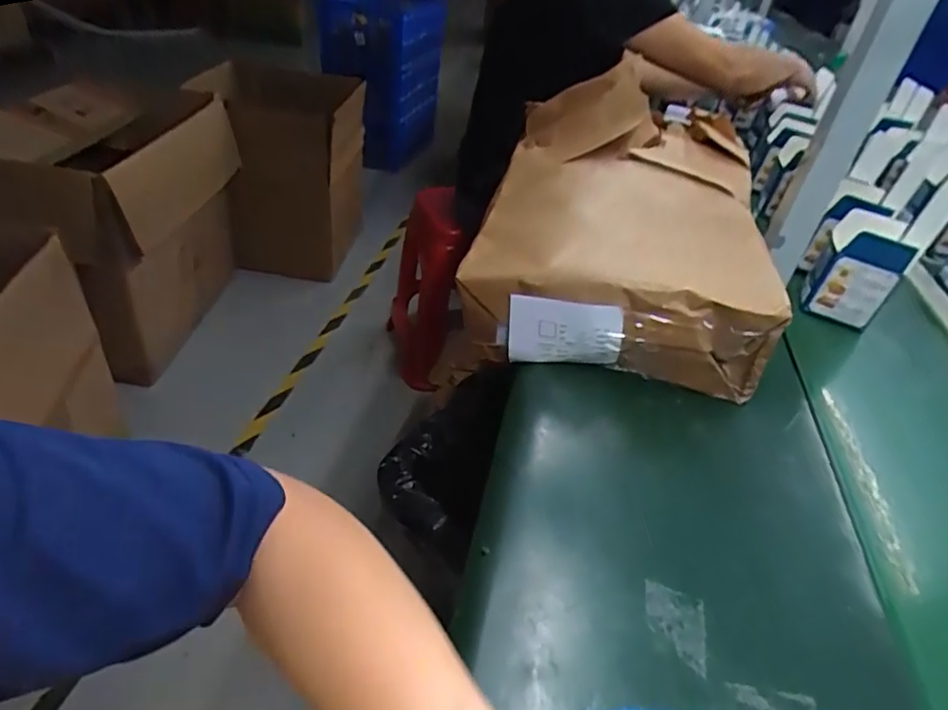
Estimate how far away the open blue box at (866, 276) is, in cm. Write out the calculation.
Endpoints: (890, 218), (831, 320)
Real size ≈ 15.6 cm
Size in the image = √((890 - 831)² + (320 - 218)²) = 118 px
Focal length ≈ 590 px
Depth = focal length × real size / size in the image = 590 × 15.6 / 118 = 78.0 cm
